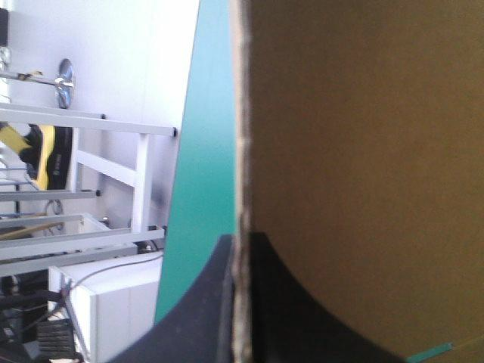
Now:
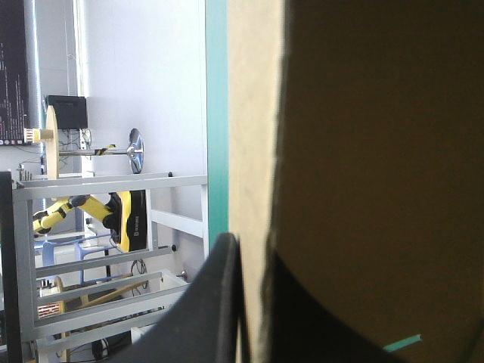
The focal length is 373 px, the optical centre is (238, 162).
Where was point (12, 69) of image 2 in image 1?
out of view
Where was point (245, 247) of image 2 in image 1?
moved
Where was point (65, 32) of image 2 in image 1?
out of view
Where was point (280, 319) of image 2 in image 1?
on the gripper
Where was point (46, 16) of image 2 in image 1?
out of view
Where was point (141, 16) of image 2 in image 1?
out of view
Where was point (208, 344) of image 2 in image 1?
on the gripper
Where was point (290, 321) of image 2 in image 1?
on the gripper
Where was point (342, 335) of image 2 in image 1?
on the gripper
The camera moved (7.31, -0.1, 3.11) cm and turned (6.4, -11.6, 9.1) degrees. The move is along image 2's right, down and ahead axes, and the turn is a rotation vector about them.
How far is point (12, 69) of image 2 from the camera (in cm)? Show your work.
Same point in image 1: out of view, so can't triangulate
Depth by eye ~ 401.2 cm
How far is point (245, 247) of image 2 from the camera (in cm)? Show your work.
Same point in image 1: it moved, so can't triangulate
Depth by eye ~ 10.1 cm
